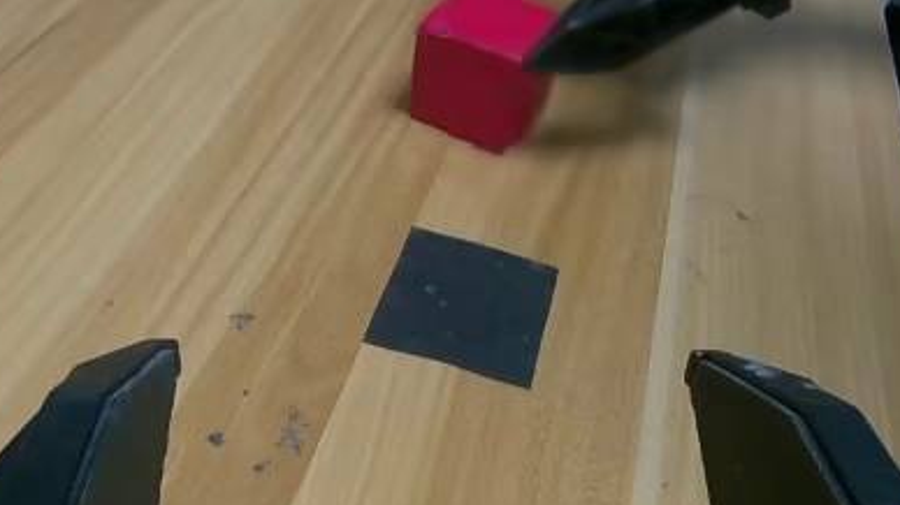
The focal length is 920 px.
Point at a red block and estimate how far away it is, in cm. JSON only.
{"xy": [474, 89], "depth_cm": 32.1}
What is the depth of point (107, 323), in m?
0.257
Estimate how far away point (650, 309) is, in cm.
28.2
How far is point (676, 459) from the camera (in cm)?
24.2
